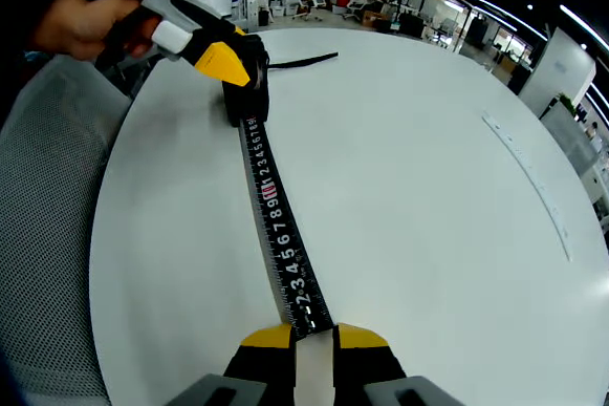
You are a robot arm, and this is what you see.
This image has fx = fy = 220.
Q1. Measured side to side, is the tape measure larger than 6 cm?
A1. no

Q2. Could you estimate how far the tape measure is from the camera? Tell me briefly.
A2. Somewhere near 12.3 cm.

